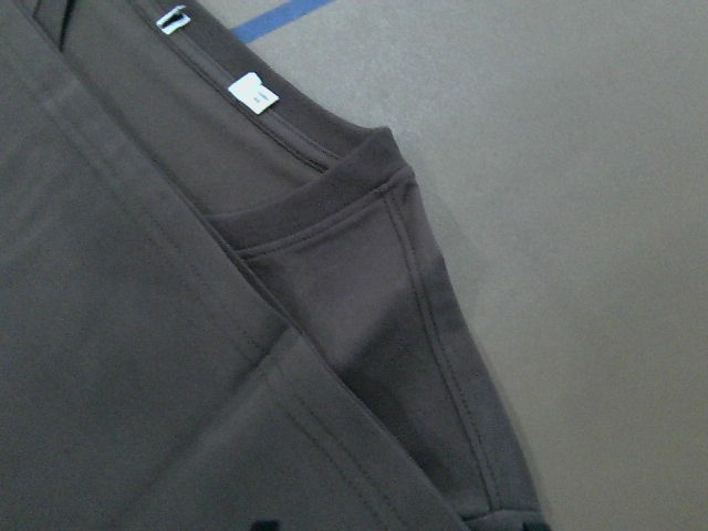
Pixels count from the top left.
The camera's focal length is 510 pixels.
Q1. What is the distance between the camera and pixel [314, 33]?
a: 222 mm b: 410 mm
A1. a

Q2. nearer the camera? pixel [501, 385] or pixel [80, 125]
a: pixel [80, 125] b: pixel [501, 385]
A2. b

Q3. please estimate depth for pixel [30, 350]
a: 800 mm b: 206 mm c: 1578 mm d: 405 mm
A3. b

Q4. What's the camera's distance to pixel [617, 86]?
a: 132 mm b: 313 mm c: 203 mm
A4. c

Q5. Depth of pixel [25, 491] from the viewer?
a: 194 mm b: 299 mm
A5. a

